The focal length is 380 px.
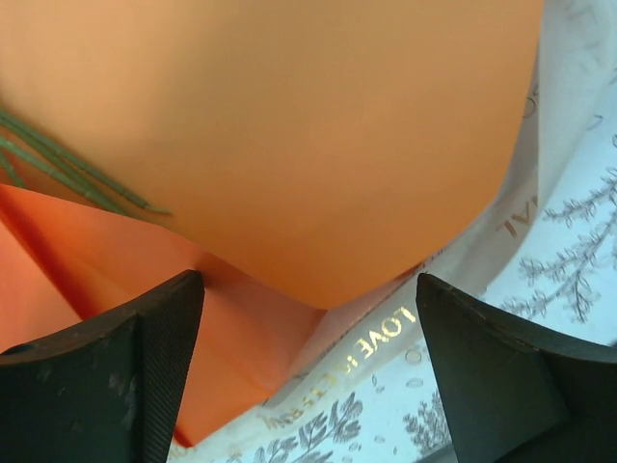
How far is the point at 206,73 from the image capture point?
180mm

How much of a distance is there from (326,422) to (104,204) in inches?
6.78

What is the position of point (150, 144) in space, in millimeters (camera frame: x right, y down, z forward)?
(-81, -46, 198)

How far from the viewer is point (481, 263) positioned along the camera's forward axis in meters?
0.162

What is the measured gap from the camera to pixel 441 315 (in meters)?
0.118

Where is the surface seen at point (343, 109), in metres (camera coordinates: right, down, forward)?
(0.017, -0.054, 0.165)

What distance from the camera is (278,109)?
0.570 feet

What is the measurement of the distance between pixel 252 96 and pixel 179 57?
0.140 feet

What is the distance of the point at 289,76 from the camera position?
16.9 cm

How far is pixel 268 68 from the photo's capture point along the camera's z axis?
171 mm

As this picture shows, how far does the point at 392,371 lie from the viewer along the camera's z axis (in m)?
0.186

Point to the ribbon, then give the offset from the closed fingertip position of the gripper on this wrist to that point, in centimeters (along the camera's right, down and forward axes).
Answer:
(386, 333), offset (3.8, 3.0, 3.3)

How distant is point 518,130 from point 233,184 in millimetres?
128

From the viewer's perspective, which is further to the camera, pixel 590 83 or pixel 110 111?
pixel 110 111

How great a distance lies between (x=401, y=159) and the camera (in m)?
0.163

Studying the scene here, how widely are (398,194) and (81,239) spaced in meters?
0.148

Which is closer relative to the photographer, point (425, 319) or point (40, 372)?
point (40, 372)
